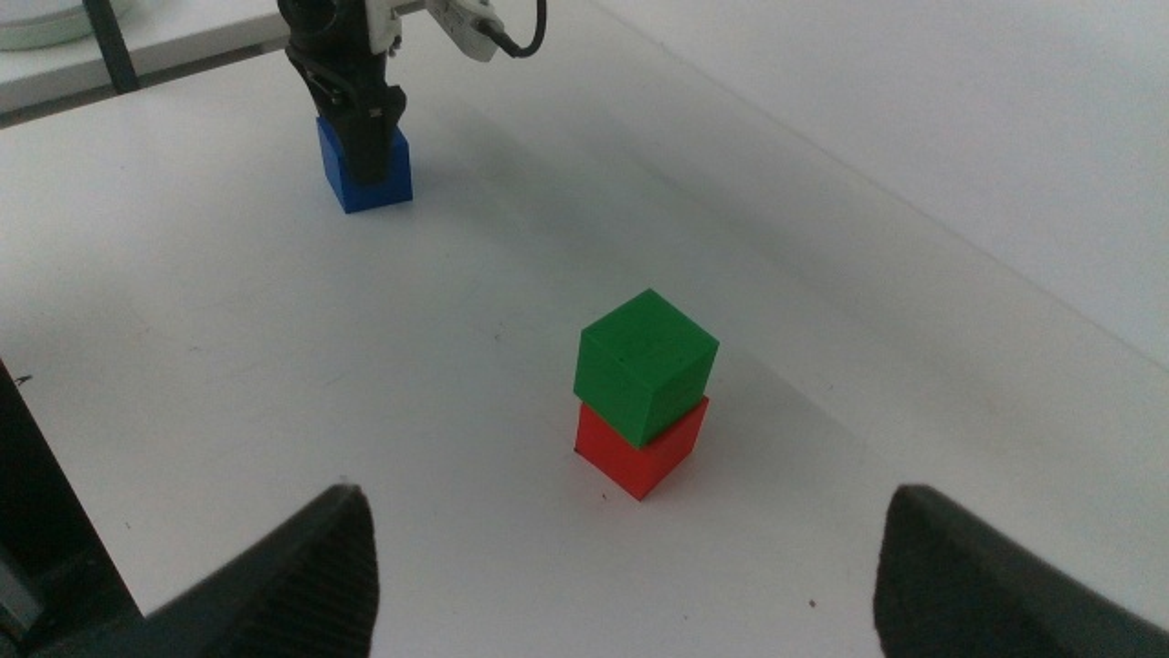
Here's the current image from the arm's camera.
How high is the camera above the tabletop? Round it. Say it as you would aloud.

Thirty-nine centimetres.

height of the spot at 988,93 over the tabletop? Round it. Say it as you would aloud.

Twelve centimetres.

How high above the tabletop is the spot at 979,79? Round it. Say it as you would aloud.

Thirteen centimetres.

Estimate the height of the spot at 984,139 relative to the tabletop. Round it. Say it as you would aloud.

Nine centimetres.

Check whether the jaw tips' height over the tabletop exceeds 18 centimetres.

Yes.

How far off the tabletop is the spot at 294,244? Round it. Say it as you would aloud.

Zero centimetres.

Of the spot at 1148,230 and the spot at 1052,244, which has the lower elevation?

The spot at 1052,244.

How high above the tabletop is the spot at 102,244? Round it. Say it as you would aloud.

Zero centimetres.

